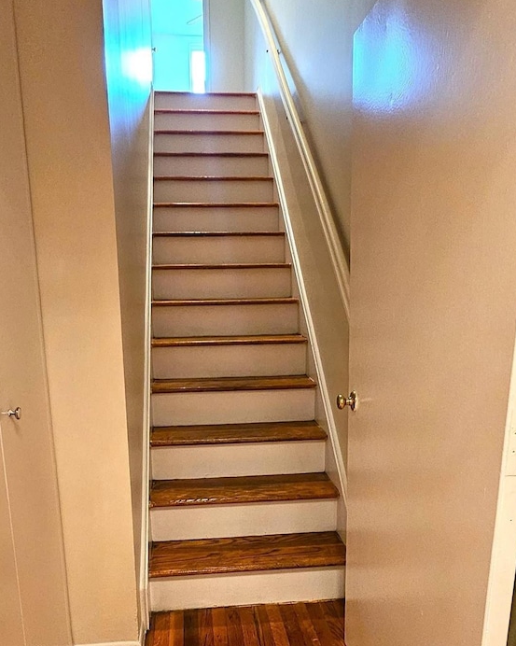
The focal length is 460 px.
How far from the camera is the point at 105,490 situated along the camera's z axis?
56.6 inches

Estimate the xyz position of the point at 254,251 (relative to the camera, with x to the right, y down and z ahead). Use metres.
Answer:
(-0.02, -0.43, 2.75)

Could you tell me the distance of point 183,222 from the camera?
9.31 feet

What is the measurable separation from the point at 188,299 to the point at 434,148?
1806 millimetres

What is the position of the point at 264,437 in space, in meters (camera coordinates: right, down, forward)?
(0.03, 0.50, 2.00)

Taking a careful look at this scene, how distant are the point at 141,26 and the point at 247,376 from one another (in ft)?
6.58

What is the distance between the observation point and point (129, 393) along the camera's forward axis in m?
1.48

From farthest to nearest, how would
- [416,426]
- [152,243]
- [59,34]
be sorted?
[152,243]
[59,34]
[416,426]

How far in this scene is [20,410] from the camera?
1.09m

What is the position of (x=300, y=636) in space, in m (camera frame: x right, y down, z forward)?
(0.15, 1.11, 1.64)

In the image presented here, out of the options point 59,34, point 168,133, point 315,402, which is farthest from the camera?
point 168,133

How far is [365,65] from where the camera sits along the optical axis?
3.98ft

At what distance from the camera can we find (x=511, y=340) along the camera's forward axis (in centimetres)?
68

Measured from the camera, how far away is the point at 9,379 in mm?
1055

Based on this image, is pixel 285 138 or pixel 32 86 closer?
pixel 32 86

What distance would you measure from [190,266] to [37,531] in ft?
5.20

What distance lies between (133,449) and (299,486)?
743 millimetres

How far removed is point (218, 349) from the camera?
2.31 metres

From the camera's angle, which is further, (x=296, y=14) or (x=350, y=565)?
(x=296, y=14)

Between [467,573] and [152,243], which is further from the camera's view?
[152,243]

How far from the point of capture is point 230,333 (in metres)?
2.47

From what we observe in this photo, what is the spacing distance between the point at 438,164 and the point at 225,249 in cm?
193

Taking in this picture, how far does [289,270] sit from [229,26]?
3.21 metres
